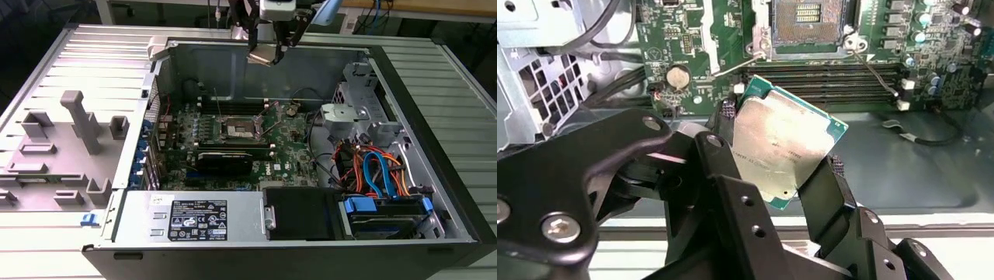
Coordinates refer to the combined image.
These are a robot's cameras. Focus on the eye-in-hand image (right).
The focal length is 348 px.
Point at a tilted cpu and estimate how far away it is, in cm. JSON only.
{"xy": [784, 150], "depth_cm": 15.3}
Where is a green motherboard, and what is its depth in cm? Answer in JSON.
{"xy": [925, 74], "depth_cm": 30.6}
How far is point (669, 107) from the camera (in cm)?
32.9
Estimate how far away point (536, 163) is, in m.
0.074
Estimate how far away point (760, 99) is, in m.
0.145
